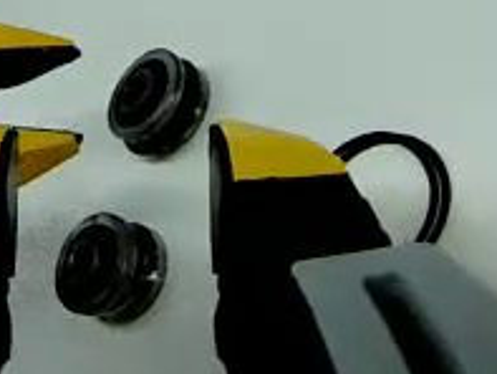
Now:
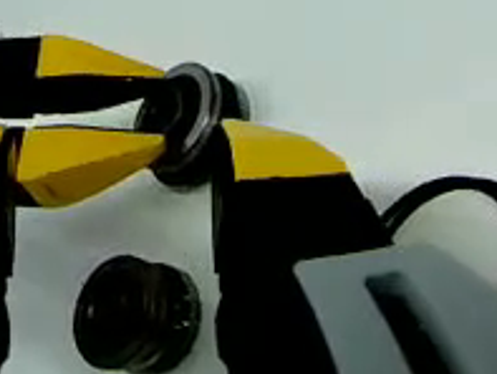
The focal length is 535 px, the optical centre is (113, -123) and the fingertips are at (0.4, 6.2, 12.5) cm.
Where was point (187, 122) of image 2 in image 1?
[156, 98]
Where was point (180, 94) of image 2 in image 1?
[151, 75]
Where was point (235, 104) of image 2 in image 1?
[197, 86]
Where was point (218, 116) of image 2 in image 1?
[184, 96]
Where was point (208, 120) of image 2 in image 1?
[173, 97]
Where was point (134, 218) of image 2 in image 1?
[108, 182]
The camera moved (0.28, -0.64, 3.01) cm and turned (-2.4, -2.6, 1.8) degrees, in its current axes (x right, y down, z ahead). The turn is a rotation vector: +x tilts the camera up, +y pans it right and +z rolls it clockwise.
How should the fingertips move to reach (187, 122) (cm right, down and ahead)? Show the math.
In image 1: (156, 98)
Lens distortion: too large to triangulate
Depth ~ 16.1 cm
Right of the camera ~ 2.4 cm
Down from the camera ~ 8.0 cm
Offset = (right, down, depth) - fingertips = (2.4, 8.0, 16.1) - (0.4, 6.2, 12.5) = (2.0, 1.8, 3.6) cm
Between the fingers? no
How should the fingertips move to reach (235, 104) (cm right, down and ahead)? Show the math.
In image 1: (197, 86)
Lens distortion: too large to triangulate
Depth ~ 16.4 cm
Right of the camera ~ 4.1 cm
Down from the camera ~ 7.6 cm
Offset = (right, down, depth) - fingertips = (4.1, 7.6, 16.4) - (0.4, 6.2, 12.5) = (3.7, 1.4, 3.9) cm
Between the fingers? no
